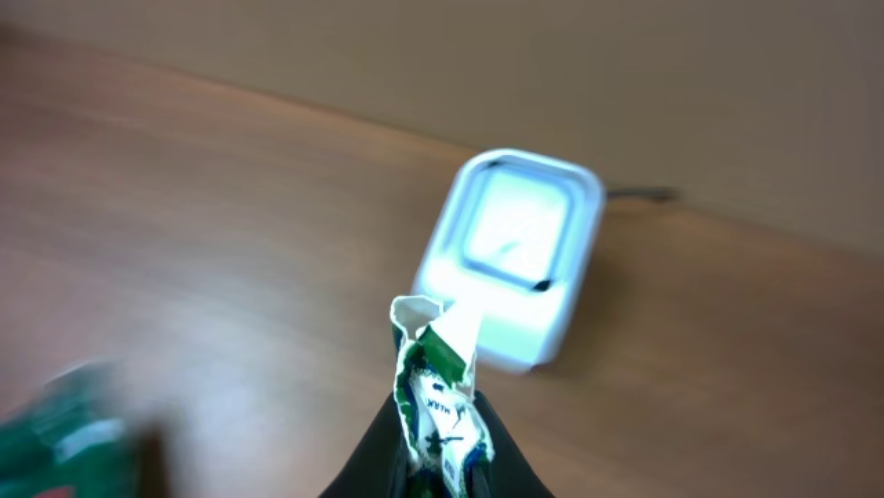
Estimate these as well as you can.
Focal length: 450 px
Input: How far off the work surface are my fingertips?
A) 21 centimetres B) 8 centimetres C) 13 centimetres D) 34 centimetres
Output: A
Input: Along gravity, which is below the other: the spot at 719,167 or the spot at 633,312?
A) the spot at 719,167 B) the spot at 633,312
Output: B
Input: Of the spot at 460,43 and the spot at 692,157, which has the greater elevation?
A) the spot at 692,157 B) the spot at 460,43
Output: B
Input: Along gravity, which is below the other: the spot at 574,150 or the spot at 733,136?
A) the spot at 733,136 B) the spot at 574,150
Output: B
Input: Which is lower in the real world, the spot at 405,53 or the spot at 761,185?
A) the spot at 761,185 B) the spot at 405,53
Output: A
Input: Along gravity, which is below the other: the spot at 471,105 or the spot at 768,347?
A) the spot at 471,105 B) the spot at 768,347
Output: B
